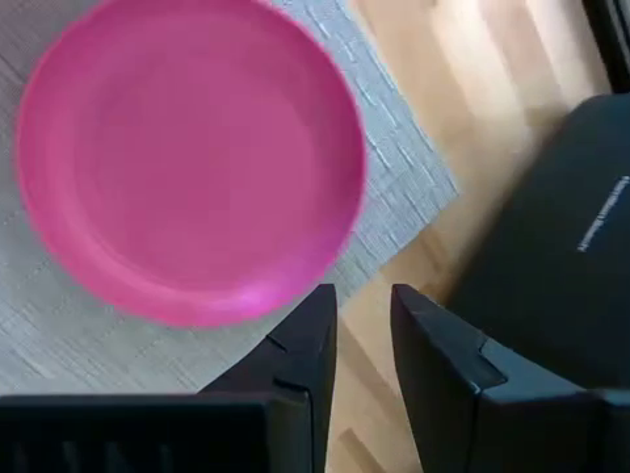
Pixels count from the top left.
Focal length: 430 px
how much farther pixel (x=481, y=309) is than pixel (x=255, y=415): 257 millimetres
estimated 3D distance, pixel (x=491, y=30) to pixel (x=24, y=76): 319 millimetres
viewer distance to pixel (x=24, y=76): 244 millimetres
